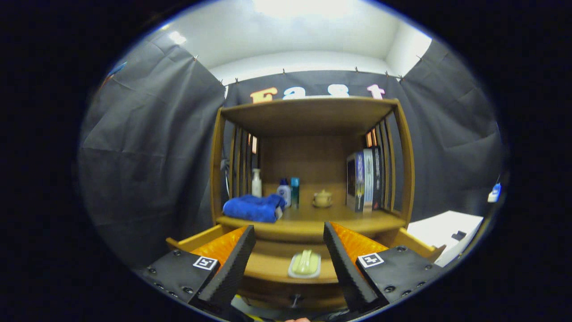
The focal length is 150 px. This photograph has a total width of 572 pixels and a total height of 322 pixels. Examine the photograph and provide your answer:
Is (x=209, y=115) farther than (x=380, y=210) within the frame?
Yes

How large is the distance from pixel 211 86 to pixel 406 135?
1525 mm

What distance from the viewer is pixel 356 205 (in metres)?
0.466

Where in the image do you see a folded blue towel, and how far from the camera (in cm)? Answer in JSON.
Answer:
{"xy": [254, 208], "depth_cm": 38.9}

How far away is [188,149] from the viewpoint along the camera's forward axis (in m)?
0.851

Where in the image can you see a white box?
[447,232]

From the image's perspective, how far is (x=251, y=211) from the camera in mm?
382

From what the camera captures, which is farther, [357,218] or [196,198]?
[196,198]

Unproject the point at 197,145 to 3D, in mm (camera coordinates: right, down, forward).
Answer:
(-701, -190, 939)

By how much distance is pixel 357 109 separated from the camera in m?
0.388

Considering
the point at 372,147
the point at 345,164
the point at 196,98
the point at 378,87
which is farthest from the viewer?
the point at 378,87

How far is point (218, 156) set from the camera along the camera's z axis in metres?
0.404

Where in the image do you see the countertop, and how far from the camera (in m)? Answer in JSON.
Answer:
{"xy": [304, 226], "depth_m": 0.364}

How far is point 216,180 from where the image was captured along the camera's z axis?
0.390 meters

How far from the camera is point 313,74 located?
1.249 m

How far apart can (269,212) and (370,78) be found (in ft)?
5.484

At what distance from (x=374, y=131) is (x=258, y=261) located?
2.207ft

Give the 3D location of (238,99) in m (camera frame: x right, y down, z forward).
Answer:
(-0.559, -0.837, 1.346)

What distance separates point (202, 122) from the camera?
38.78 inches

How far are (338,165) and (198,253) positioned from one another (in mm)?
668

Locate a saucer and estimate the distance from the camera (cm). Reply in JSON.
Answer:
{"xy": [322, 197], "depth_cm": 57.6}

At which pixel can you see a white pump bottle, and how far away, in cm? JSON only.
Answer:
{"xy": [257, 182], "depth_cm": 62.6}

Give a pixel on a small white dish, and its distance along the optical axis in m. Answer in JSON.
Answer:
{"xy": [304, 263], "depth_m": 0.278}
